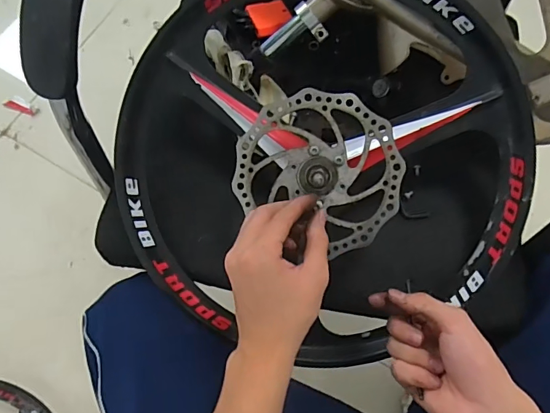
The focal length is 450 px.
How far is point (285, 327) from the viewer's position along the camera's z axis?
34.3 cm

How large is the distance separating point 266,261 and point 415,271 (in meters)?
0.227

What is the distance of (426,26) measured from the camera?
0.452 m

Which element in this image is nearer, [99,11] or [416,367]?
[416,367]

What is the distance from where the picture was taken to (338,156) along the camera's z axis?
1.338 ft

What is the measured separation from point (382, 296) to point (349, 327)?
100 mm

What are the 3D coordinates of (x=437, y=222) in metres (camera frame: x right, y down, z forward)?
(0.182, 0.018, 0.502)

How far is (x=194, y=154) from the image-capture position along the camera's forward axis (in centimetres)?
49.6

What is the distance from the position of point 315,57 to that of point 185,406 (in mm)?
443

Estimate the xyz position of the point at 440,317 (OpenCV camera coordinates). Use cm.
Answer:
(13.5, 9.0, 36.7)

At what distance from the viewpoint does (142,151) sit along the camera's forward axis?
1.553 ft

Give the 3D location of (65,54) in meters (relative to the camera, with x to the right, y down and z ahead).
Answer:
(-0.175, -0.127, 0.380)

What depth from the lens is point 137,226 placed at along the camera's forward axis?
1.590 feet

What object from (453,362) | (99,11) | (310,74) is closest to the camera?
(453,362)

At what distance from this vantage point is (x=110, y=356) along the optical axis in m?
0.459

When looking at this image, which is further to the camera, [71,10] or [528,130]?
[528,130]

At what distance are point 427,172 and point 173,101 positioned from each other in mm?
298

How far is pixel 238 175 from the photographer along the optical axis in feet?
1.377

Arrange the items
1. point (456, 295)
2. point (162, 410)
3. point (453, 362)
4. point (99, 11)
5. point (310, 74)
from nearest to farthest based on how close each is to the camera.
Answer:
point (453, 362)
point (162, 410)
point (456, 295)
point (310, 74)
point (99, 11)

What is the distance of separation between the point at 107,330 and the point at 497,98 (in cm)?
45.3

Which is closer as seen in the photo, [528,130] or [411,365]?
[411,365]

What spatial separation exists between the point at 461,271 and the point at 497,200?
8.2 cm

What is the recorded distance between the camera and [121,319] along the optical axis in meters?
0.465
